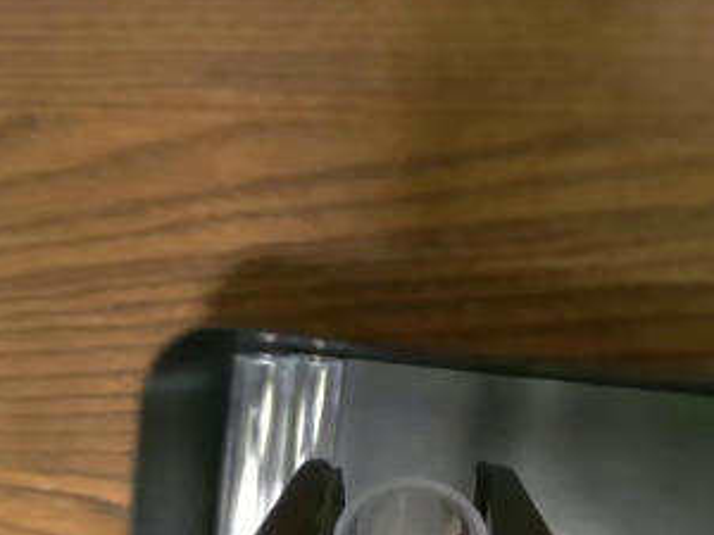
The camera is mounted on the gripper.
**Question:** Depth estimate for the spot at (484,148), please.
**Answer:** Close to 0.235 m.

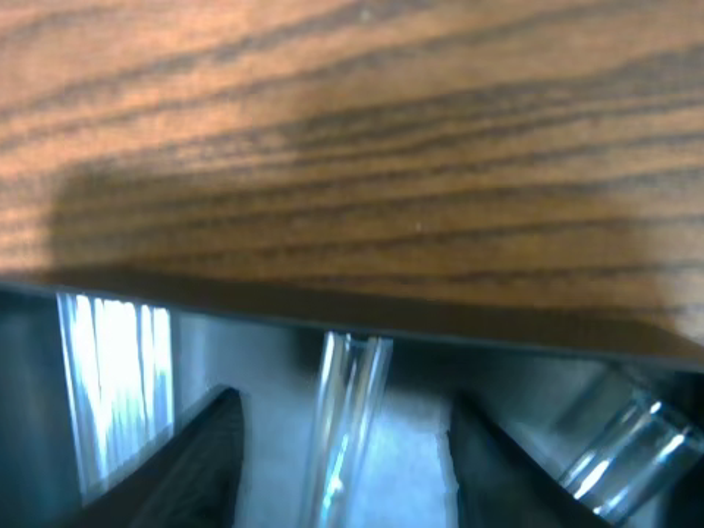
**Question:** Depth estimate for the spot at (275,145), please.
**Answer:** Close to 0.124 m.

